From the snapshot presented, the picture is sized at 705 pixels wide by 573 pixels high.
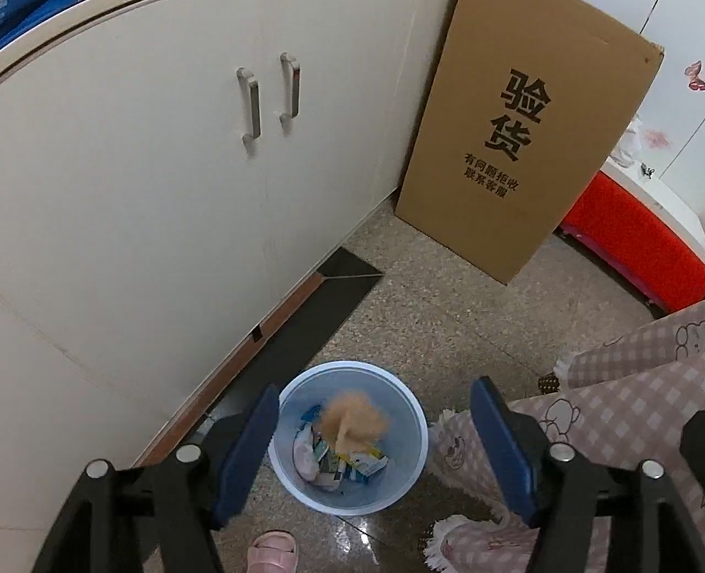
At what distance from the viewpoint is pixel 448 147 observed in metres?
0.794

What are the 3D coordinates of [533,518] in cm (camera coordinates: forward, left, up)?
(5.3, -3.9, -5.1)

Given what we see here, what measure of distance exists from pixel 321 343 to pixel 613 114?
2.825 feet

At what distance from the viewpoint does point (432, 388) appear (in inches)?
31.12

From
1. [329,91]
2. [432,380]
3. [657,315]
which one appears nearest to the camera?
[329,91]

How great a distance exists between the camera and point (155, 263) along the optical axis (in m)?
0.379

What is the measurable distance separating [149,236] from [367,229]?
0.752m

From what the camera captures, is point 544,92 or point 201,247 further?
point 544,92

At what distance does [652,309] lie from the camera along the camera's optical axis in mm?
1017

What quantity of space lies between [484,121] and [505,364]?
63.3 centimetres

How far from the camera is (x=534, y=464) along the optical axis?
6.5 centimetres

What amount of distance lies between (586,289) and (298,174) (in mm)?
1070

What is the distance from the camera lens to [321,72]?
1.380 feet

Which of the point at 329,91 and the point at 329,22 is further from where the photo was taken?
the point at 329,91

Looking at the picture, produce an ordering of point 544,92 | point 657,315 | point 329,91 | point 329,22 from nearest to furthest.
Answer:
1. point 329,22
2. point 329,91
3. point 544,92
4. point 657,315

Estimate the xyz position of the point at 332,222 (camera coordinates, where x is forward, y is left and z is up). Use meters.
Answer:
(0.791, 0.047, 0.150)

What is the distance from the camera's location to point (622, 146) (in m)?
0.808

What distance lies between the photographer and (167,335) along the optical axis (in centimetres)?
47.6

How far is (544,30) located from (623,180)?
2.238ft

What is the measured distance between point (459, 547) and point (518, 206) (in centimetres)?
77.6

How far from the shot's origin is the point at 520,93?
579 millimetres

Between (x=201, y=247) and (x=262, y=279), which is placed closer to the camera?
(x=201, y=247)

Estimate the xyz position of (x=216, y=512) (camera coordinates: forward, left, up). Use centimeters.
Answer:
(5.7, 3.0, -4.8)
